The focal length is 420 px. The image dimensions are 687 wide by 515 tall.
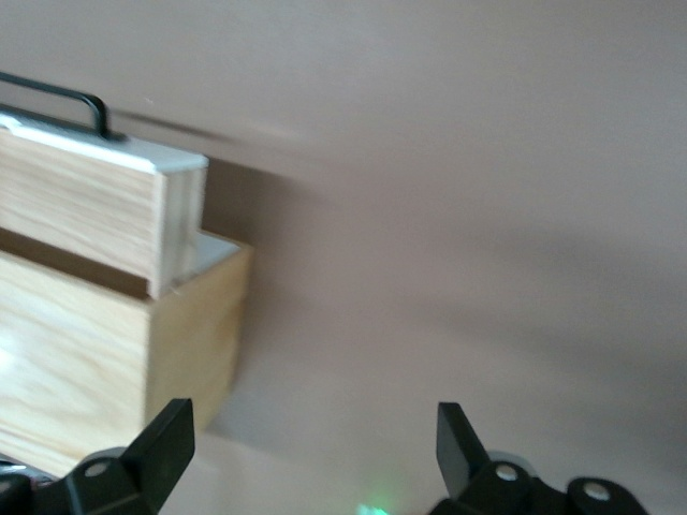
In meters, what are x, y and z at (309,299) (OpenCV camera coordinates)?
(-0.049, 0.054, 0.553)

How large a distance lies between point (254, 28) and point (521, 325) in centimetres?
46.0

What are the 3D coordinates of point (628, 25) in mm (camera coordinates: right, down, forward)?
(261, -216, 380)

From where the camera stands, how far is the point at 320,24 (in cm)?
43.9

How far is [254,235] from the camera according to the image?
1.774 ft

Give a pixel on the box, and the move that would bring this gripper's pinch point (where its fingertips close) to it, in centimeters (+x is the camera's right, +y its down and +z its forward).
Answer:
(98, 355), offset (-22.0, 3.0, 22.0)

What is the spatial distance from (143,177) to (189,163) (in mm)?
70

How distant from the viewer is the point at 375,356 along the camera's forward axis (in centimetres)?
55.8

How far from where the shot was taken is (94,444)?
424 millimetres

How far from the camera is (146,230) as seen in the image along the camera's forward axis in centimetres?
42.7

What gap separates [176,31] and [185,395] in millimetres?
420

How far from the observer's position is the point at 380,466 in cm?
61.8

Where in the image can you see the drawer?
[75,209]

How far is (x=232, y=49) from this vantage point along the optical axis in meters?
0.469

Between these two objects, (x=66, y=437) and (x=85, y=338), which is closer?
(x=85, y=338)

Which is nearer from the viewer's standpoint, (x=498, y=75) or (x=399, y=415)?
(x=498, y=75)

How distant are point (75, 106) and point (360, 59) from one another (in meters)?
0.384

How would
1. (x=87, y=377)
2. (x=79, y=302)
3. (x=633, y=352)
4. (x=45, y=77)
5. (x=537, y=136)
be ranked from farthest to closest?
1. (x=45, y=77)
2. (x=633, y=352)
3. (x=537, y=136)
4. (x=87, y=377)
5. (x=79, y=302)

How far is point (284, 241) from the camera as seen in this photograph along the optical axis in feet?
1.750
